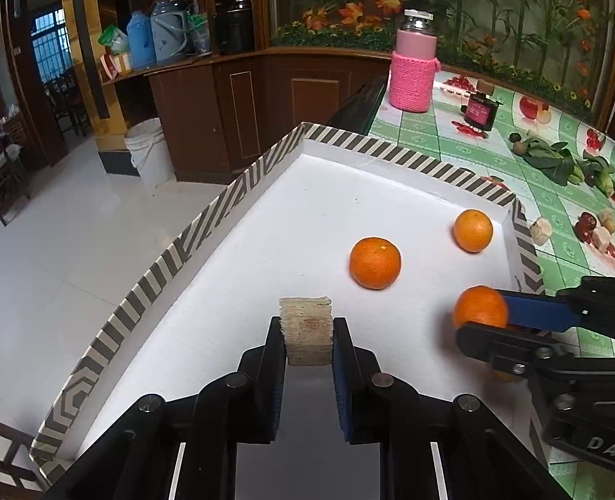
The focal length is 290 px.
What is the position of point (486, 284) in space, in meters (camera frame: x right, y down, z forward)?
(0.135, 0.025, 0.184)

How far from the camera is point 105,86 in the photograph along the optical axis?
1.249m

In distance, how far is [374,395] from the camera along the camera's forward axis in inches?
2.80

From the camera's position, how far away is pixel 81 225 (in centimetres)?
138.9

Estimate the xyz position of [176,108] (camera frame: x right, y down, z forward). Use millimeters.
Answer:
(-673, -738, 1240)

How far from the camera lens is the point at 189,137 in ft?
4.495

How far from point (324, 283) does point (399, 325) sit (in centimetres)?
5.4

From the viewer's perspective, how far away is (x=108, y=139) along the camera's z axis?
154.3 cm

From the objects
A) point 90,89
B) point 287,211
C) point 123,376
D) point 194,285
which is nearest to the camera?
point 123,376

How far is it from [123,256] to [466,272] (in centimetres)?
143.5

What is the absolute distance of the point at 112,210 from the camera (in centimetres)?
145.8

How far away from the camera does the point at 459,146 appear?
351mm

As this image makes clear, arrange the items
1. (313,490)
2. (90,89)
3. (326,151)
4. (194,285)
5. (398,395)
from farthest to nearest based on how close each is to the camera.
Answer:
(90,89)
(326,151)
(194,285)
(313,490)
(398,395)

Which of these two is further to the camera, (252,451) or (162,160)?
(162,160)

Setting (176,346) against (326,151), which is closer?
(176,346)

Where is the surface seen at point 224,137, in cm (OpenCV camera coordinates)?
(-42.1, -57.5, 133.7)

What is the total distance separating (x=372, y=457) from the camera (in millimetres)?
110

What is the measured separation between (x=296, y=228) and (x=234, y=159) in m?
1.392

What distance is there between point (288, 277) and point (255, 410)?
0.372ft

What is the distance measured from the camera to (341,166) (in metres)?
0.271

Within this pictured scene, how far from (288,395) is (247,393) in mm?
66

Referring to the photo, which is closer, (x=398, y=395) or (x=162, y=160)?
(x=398, y=395)

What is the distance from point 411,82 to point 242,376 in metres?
0.484
